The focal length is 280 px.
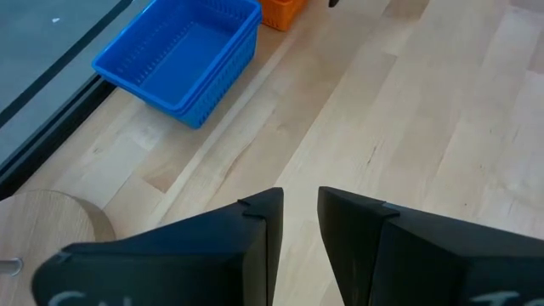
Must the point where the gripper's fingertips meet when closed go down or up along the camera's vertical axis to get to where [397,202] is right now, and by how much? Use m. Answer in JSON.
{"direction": "down", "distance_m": 0.031}

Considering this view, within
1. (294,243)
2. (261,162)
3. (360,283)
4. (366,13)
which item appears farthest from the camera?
(366,13)

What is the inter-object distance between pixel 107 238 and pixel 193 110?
0.15 metres

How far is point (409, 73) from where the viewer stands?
13.82 inches

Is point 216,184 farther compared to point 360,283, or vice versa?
point 216,184

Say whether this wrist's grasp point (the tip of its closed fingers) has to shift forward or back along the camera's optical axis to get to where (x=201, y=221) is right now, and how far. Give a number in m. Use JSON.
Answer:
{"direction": "back", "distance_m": 0.050}

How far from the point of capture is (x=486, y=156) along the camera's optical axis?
0.987 ft

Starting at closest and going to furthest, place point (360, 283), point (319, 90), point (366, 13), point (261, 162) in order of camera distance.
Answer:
point (360, 283), point (261, 162), point (319, 90), point (366, 13)

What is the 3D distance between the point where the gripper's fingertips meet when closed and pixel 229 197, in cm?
19.6

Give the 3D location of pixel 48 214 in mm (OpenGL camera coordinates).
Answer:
(-221, -59, -266)

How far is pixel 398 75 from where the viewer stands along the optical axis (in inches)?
13.80

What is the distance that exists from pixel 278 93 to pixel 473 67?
254 millimetres

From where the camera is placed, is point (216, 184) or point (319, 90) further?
point (319, 90)

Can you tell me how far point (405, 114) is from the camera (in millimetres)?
328

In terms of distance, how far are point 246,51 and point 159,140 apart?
0.15m

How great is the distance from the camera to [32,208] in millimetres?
270

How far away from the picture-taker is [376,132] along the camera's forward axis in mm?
319

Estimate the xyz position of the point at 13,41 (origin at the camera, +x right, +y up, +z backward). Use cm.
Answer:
(-130.5, 56.7, -136.4)

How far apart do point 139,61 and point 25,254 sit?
22.9cm

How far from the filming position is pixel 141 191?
0.30m

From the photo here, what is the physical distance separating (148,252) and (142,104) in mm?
352

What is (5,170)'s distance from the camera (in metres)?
0.32

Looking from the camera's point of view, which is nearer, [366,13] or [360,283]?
[360,283]

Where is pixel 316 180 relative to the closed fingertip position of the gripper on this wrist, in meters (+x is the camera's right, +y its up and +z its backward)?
(0.035, -0.009, -0.189)

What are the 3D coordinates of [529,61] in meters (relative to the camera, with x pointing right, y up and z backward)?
(0.330, 0.120, -0.352)

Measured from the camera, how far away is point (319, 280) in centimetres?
25.8

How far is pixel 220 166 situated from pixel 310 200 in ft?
0.35
